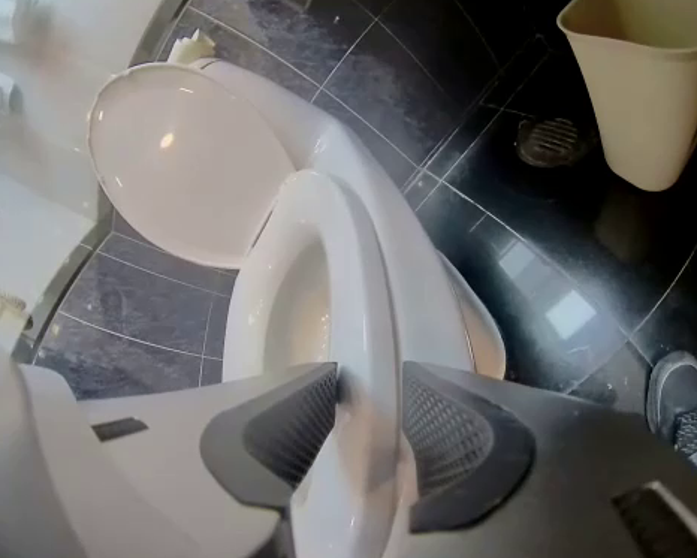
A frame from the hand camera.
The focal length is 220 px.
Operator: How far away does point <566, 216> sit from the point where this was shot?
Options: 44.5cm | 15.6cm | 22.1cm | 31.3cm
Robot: 31.3cm
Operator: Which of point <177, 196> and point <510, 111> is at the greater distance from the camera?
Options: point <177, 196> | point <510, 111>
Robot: point <510, 111>
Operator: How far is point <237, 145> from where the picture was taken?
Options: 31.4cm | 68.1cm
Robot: 31.4cm
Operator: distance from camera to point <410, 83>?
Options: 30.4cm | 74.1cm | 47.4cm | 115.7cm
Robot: 47.4cm
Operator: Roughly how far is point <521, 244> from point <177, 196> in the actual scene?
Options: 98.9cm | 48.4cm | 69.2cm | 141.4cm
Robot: 69.2cm
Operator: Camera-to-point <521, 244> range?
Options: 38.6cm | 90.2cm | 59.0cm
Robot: 38.6cm
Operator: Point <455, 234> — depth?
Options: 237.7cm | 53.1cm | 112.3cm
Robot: 53.1cm
